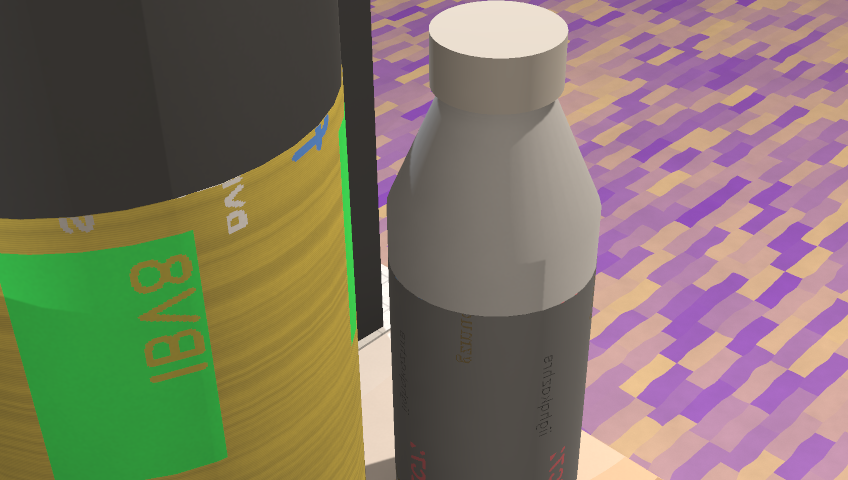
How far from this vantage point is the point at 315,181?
196 mm

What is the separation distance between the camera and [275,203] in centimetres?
18.7

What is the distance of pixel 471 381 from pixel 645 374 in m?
1.052

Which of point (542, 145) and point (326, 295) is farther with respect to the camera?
point (542, 145)

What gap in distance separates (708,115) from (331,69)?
5.465 ft

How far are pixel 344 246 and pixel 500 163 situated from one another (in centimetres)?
4.7

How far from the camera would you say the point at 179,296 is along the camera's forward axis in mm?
183

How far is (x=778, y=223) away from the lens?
1.535 meters

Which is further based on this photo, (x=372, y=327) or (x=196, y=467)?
(x=372, y=327)

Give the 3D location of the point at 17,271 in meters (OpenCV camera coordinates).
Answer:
(-0.062, 0.005, 0.175)

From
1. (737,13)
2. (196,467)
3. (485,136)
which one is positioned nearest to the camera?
(196,467)

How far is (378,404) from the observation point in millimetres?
361

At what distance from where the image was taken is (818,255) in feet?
4.832

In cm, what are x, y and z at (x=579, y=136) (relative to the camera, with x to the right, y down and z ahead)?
(23.7, -15.8, 173.6)

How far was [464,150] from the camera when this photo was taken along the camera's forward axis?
0.808ft

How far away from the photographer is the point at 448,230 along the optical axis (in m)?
0.251
